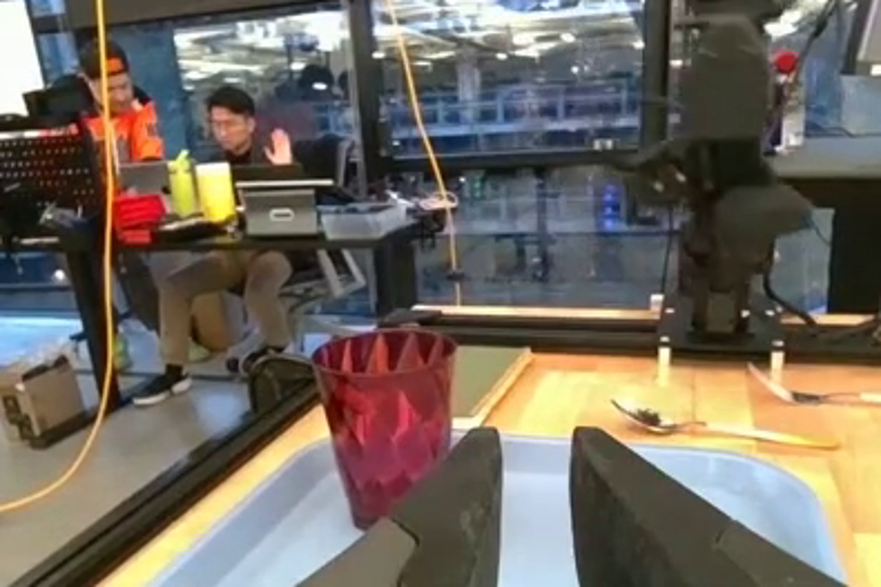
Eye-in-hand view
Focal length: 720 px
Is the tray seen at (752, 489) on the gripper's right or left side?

From what I can see, right.

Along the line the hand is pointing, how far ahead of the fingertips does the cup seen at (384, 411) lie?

29.5 centimetres in the pointing direction.

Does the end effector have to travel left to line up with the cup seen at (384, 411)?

yes

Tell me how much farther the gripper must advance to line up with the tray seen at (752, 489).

About 30.9 centimetres along the axis.

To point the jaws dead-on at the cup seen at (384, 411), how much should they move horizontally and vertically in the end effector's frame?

Move 6.0 centimetres to the left and 13.6 centimetres down.

